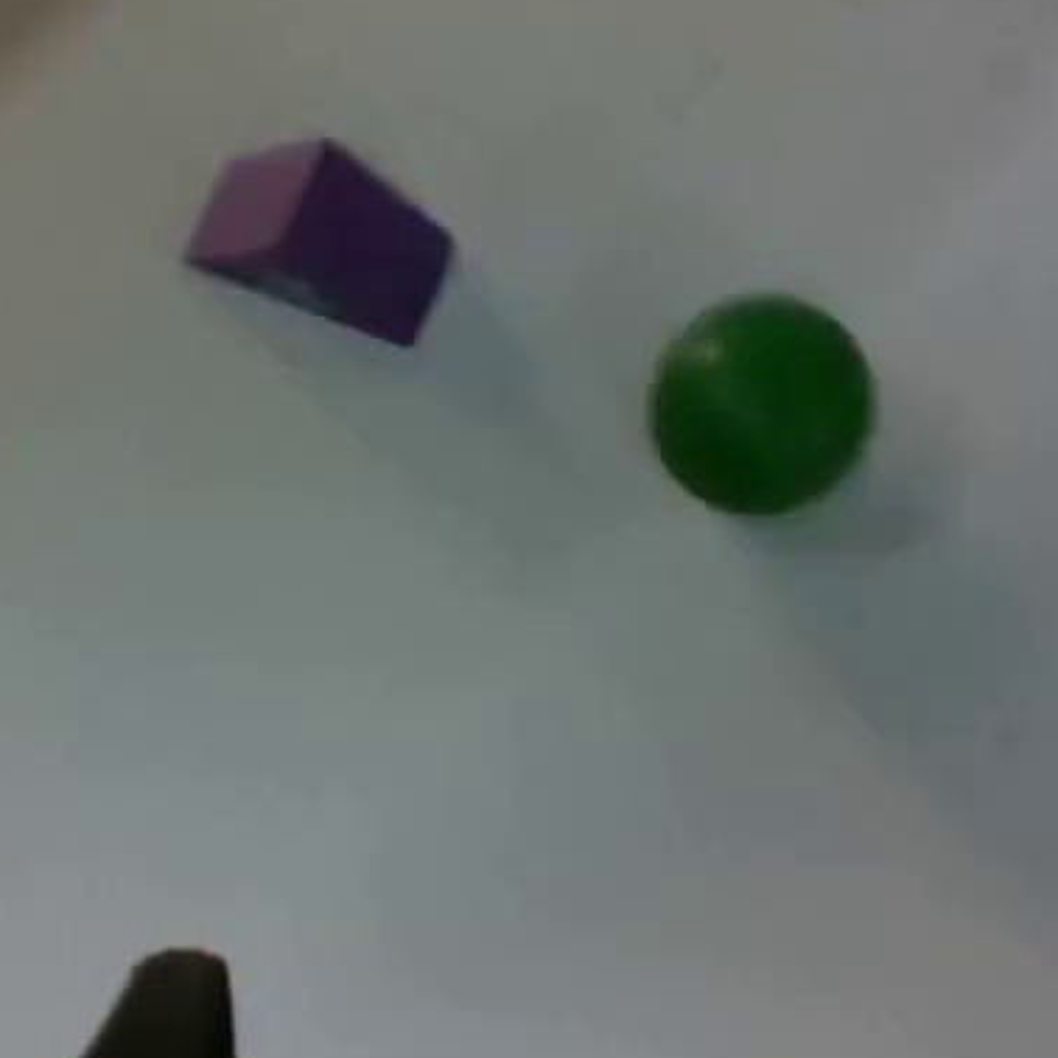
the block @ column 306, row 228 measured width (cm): 3
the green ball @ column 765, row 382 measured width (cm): 4
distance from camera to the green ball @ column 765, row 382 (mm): 339
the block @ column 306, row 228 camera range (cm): 36
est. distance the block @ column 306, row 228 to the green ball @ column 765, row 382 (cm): 10
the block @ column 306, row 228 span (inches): 2
